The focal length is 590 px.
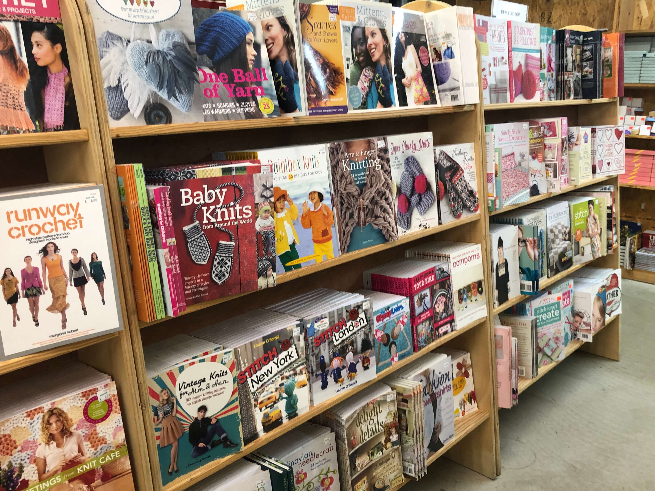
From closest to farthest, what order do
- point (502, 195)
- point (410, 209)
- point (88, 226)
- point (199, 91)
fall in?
point (88, 226)
point (199, 91)
point (410, 209)
point (502, 195)

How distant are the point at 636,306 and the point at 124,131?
4362 mm

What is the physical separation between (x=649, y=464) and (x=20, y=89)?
287 cm

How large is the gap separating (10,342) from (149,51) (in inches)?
27.7

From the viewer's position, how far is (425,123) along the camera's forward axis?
99.8 inches

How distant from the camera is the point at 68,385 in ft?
4.58

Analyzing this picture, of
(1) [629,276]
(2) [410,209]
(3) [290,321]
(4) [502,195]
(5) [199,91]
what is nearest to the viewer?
(5) [199,91]

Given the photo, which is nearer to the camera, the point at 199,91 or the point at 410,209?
the point at 199,91

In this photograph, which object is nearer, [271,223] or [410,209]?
[271,223]

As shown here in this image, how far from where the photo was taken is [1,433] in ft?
4.09

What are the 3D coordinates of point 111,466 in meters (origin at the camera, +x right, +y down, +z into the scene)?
(-0.51, 0.52, 1.40)

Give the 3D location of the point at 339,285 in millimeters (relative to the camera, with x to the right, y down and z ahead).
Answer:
(49, 158, 2338)

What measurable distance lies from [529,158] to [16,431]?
7.53ft

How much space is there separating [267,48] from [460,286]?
4.11ft

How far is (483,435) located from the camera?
2664mm

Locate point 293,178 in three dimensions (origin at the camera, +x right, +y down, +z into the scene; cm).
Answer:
(-10, -19, 171)

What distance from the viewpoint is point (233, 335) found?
172cm

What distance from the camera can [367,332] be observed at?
6.56 ft

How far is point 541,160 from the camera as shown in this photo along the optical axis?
110 inches

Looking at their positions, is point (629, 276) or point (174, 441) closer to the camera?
point (174, 441)

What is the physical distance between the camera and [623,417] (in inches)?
120

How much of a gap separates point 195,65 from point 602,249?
2794 millimetres

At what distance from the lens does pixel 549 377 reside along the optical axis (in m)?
3.55
